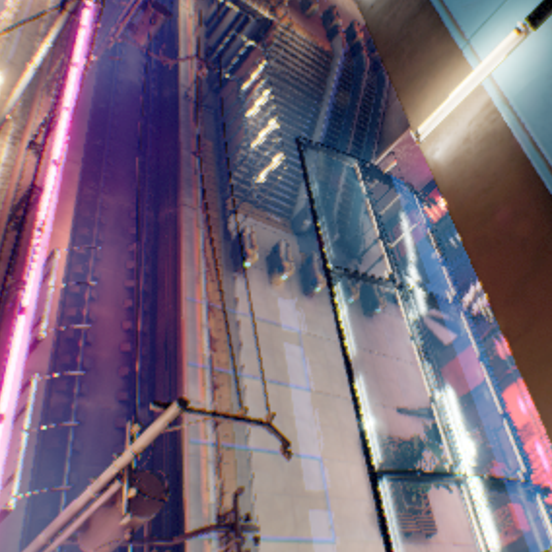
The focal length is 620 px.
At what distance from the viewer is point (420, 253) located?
1480 inches

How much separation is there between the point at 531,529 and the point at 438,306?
11285 mm

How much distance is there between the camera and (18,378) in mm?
13420

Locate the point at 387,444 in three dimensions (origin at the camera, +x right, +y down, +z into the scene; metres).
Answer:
(4.92, 7.00, 27.03)

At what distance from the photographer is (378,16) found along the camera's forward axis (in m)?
9.40

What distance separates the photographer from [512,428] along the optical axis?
69.2ft

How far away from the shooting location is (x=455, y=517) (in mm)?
27633

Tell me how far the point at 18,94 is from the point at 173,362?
11.9 meters

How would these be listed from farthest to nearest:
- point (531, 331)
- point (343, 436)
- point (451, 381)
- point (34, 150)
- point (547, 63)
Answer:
point (451, 381) → point (343, 436) → point (34, 150) → point (547, 63) → point (531, 331)

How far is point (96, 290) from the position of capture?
84.4 feet

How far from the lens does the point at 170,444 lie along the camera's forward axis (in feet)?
75.4

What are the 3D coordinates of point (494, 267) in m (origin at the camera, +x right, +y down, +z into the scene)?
(2.21, -0.09, 6.00)

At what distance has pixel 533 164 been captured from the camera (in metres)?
5.90

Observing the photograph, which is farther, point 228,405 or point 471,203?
point 228,405

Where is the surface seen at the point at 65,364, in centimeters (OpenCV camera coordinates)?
(-670, 274, 2335)

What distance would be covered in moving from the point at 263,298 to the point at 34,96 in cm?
1351

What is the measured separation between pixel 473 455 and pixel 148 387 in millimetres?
15236

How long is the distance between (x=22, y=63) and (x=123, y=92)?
15849 millimetres

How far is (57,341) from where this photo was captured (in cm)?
2337

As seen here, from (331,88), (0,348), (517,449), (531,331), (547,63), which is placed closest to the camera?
(531,331)

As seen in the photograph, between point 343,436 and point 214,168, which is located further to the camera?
point 214,168

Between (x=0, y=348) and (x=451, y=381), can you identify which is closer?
(x=0, y=348)

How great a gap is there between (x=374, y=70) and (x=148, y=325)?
23.1 metres
